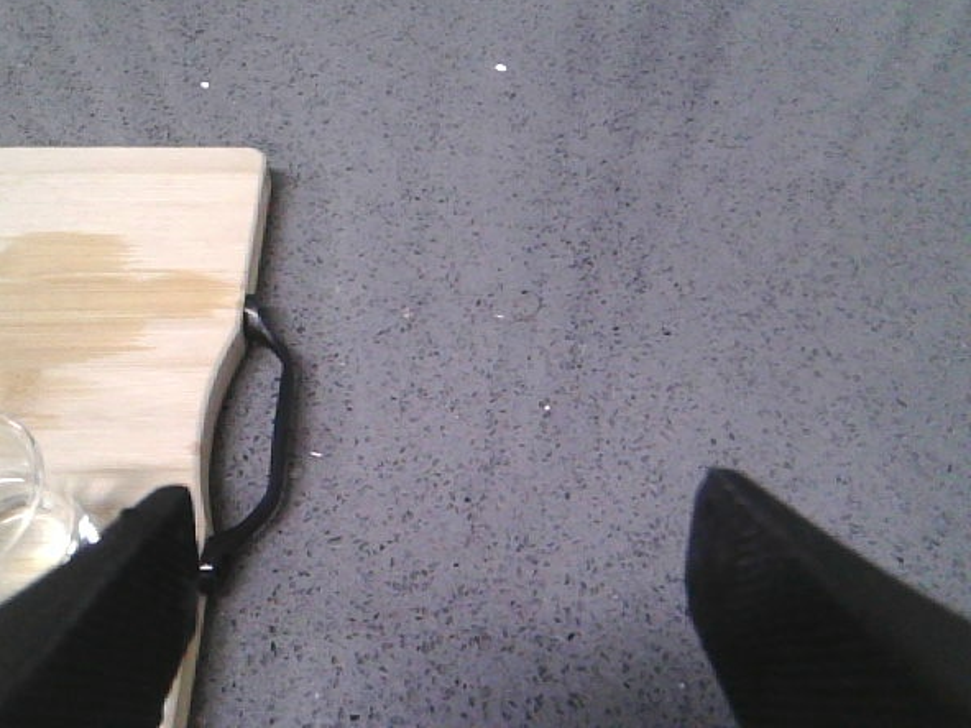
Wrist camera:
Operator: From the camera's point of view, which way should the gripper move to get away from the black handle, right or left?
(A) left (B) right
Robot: (B) right
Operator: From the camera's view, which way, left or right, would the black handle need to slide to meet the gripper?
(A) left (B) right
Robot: (B) right
